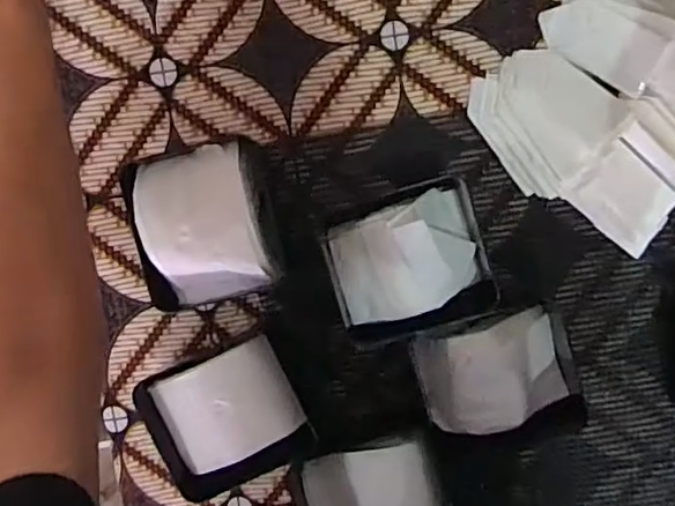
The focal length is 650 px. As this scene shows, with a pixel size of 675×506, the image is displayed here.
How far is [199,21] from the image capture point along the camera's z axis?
1.969 feet

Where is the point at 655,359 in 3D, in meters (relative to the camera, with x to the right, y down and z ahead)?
(0.300, 0.101, 0.606)

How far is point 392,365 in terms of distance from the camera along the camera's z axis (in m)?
0.59

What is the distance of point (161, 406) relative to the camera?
1.883ft

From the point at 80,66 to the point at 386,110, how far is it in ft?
0.94

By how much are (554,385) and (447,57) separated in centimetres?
31.0

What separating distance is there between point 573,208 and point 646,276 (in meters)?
0.09

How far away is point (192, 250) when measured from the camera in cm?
53.2

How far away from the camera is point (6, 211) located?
1.361 feet

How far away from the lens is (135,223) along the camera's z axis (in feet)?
1.77

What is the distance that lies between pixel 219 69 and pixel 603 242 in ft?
1.27

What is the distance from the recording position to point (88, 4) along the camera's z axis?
604 millimetres

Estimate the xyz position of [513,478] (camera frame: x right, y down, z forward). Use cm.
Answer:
(17.8, 22.8, 65.2)

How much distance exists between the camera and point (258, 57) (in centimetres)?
59.9

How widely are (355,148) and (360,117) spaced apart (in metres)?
0.03

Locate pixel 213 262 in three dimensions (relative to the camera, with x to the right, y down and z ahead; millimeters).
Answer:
(-100, 8, 531)

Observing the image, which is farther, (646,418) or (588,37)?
(646,418)

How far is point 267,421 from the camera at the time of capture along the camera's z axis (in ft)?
1.85

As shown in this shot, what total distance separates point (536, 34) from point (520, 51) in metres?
0.02

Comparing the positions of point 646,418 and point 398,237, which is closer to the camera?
point 398,237

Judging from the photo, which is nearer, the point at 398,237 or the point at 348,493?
the point at 398,237
